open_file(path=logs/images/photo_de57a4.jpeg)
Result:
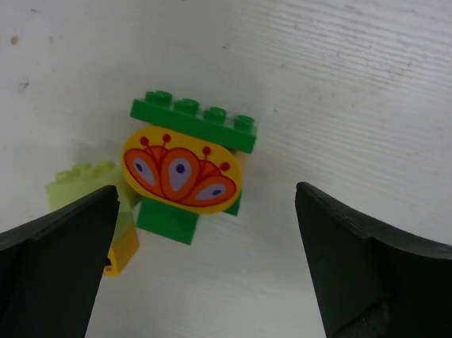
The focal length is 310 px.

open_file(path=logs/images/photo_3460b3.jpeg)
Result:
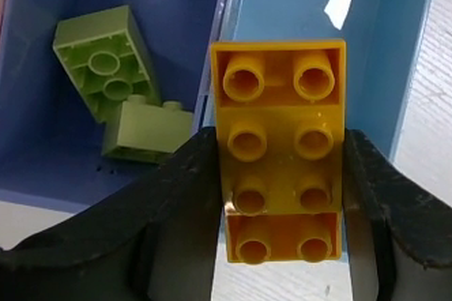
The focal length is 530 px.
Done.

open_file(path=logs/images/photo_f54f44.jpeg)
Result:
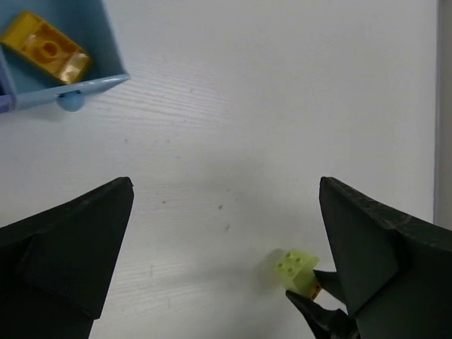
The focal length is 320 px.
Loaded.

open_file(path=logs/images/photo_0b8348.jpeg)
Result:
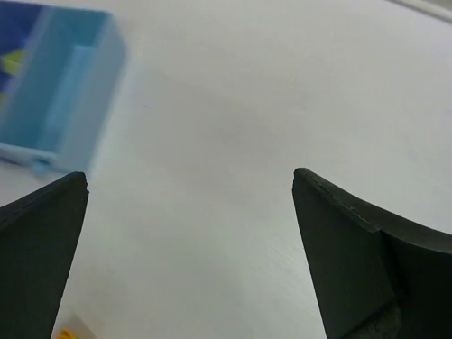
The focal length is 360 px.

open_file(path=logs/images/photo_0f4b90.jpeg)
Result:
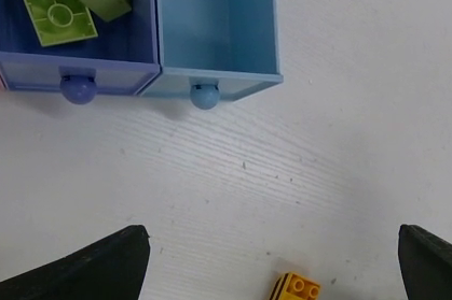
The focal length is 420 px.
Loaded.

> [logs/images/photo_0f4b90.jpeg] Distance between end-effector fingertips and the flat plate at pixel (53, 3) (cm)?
20.1 cm
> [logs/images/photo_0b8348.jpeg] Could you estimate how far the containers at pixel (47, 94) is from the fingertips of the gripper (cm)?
32.2 cm
